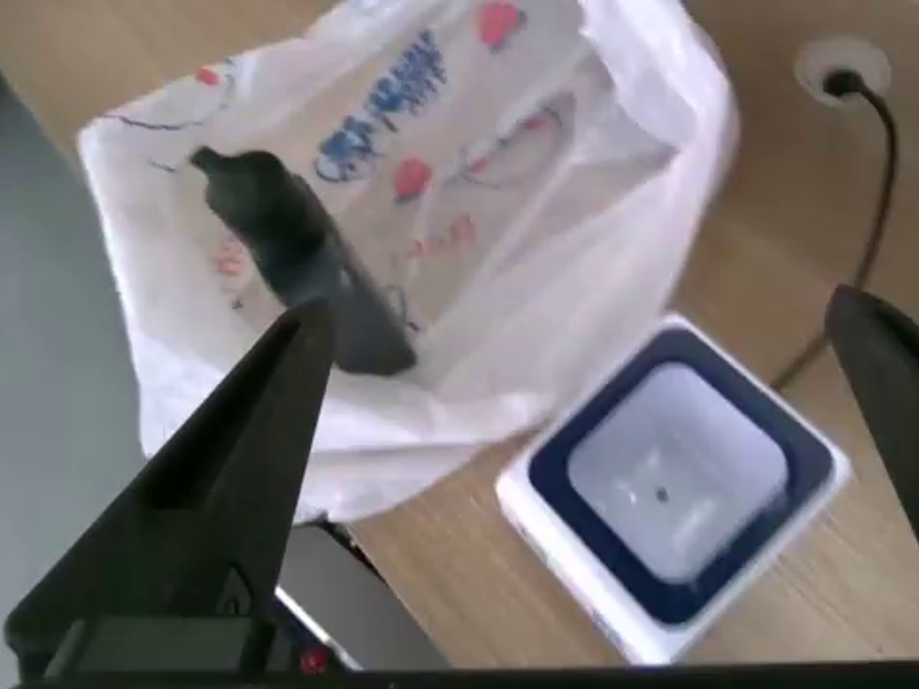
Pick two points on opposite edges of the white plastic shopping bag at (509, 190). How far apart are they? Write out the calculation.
Actual span ≈ 29.9 cm
Opposite edges: (134, 360), (727, 92)
Apparent span = √((727 - 134)² + (360 - 92)²) = 651 px
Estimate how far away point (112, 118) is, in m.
0.286
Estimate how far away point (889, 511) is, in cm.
27.1
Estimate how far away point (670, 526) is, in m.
0.223
